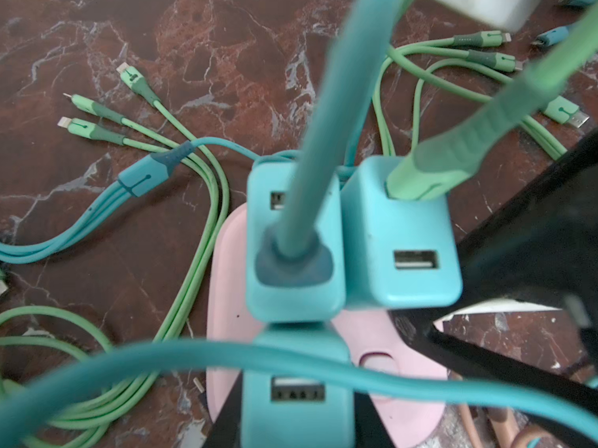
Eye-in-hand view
(1) Along the viewing direction, how far away is pixel (450,385)?
(a) 0.181 m (b) 0.119 m (c) 0.051 m (d) 0.078 m
Solution: (d)
(2) What is the distance between the camera and pixel (82,186)?
(a) 0.159 m (b) 0.093 m
Solution: (a)
(3) Pixel (405,335) or pixel (156,59): which one is farther away from the camera?
(a) pixel (156,59) (b) pixel (405,335)
Solution: (a)
(4) Who's closer to the camera, pixel (200,382) or pixel (41,87)?
(a) pixel (41,87) (b) pixel (200,382)
Solution: (b)
(5) Compute the norm of the vector from pixel (405,335) to pixel (200,382).
(a) 0.069 m (b) 0.102 m
Solution: (b)
(6) How far is pixel (29,176) from me, looking through this camera?
(a) 0.087 m (b) 0.297 m (c) 0.161 m
Solution: (c)
